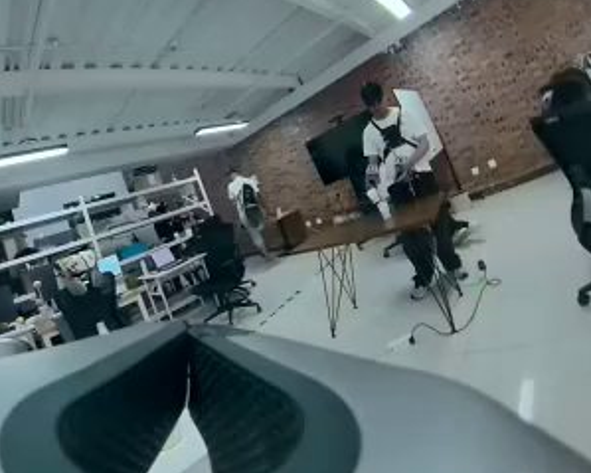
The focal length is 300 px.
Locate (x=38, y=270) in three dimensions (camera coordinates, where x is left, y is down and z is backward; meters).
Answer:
(2.400, 0.449, -2.215)

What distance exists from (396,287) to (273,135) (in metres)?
3.60

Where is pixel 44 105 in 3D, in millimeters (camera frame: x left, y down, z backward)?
(2475, -1273, -2101)

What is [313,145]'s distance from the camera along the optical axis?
416.2cm

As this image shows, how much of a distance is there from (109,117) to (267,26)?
90.04 inches

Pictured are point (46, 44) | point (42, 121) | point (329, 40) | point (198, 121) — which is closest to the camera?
point (46, 44)

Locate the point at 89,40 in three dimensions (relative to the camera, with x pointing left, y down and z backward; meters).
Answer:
(1.563, -1.561, -1.665)

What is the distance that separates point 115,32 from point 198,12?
29.93 inches

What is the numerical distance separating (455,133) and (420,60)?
108.3 centimetres

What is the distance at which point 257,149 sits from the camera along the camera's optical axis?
5.49 m

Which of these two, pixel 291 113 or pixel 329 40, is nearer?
pixel 329 40

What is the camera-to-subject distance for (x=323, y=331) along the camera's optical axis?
2.47 metres

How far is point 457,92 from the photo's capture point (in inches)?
146.54

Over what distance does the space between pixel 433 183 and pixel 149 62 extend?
2.78 m

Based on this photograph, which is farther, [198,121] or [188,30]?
[198,121]

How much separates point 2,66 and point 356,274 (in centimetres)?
390.1

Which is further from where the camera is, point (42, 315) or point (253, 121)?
point (253, 121)

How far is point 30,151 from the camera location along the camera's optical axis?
214.6cm

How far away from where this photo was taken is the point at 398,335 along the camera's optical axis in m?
2.05

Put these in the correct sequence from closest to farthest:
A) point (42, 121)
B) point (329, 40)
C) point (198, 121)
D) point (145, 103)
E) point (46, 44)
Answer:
point (46, 44)
point (42, 121)
point (145, 103)
point (329, 40)
point (198, 121)

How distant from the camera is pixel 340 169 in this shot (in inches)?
160.88

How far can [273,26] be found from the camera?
284.5 cm

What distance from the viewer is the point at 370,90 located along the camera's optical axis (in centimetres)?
215.7
